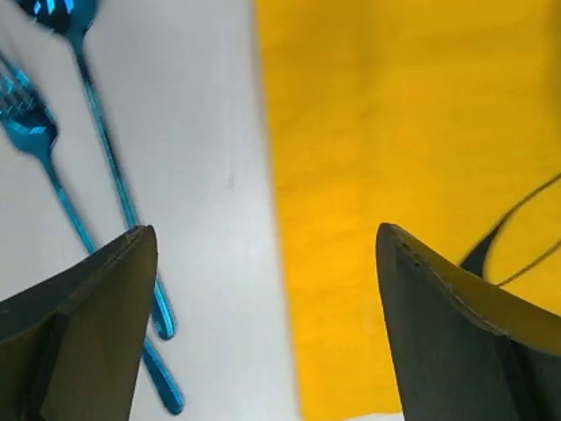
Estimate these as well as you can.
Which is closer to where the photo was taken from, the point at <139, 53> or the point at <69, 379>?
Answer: The point at <69, 379>
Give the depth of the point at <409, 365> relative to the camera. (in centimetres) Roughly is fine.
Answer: Approx. 12 cm
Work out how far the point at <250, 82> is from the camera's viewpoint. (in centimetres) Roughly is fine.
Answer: Approx. 24 cm
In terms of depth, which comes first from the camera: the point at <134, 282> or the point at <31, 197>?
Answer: The point at <134, 282>
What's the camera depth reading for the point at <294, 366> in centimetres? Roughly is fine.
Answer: Approx. 29 cm
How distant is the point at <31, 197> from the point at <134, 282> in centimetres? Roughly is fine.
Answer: Approx. 15 cm
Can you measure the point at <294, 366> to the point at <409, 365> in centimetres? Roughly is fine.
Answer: Approx. 18 cm
